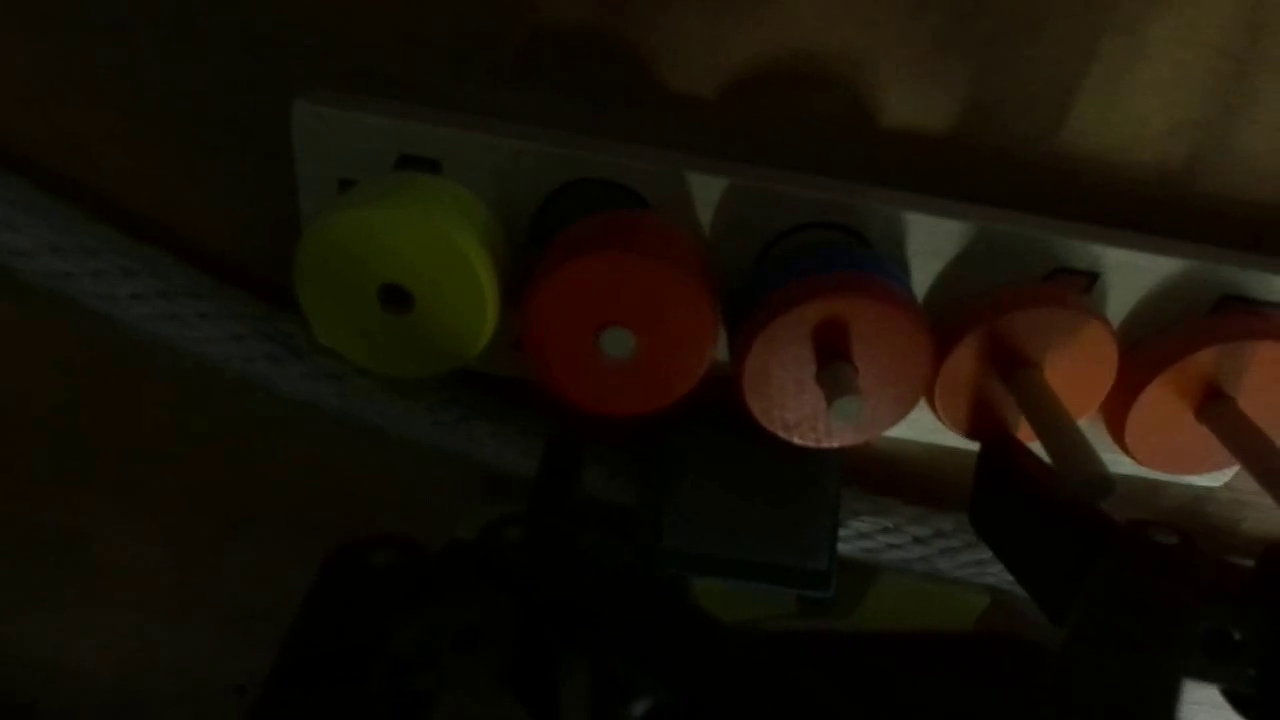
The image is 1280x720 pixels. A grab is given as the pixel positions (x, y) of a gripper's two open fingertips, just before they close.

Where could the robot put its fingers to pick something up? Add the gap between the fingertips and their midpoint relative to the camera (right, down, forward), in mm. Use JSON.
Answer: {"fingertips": [[558, 439], [634, 91]], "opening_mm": 79, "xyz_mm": [-10, -14, 145]}

